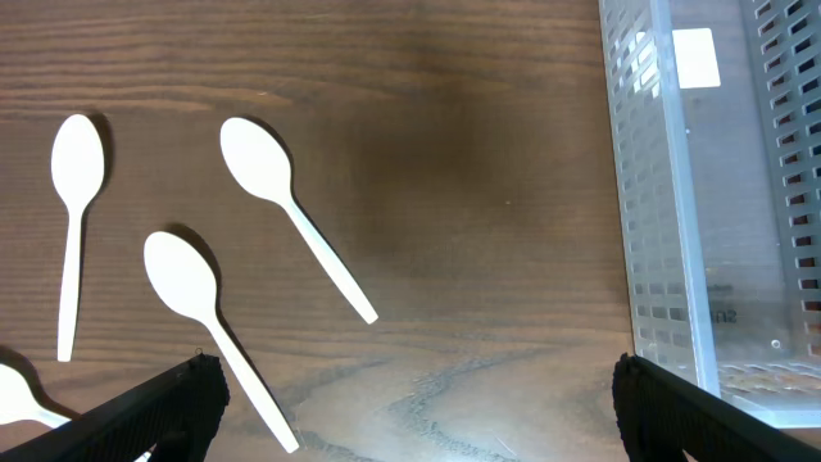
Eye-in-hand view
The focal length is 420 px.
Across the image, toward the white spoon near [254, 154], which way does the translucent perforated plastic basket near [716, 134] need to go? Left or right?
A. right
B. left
B
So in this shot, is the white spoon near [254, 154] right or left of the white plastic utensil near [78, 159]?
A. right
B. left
A
